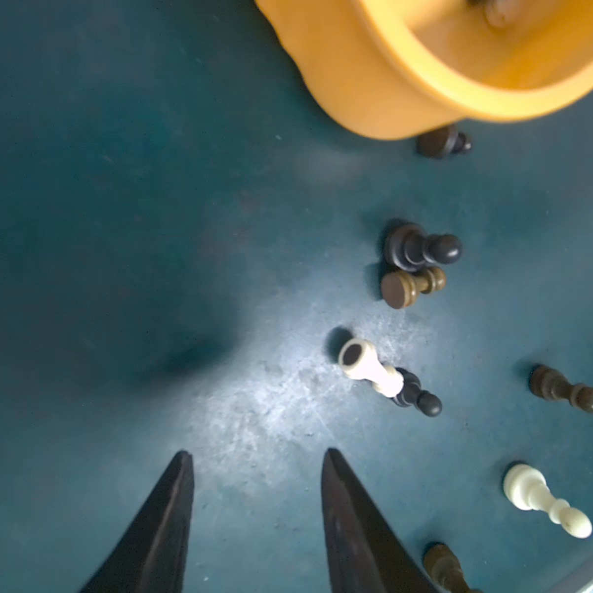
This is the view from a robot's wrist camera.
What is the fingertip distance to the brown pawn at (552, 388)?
16.2 cm
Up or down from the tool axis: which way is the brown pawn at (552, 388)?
Down
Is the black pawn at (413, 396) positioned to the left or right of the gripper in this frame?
Right
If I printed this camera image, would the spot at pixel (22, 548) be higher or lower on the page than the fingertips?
Lower
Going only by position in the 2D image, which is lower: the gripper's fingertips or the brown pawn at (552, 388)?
The gripper's fingertips
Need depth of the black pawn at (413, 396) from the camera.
14.7 cm
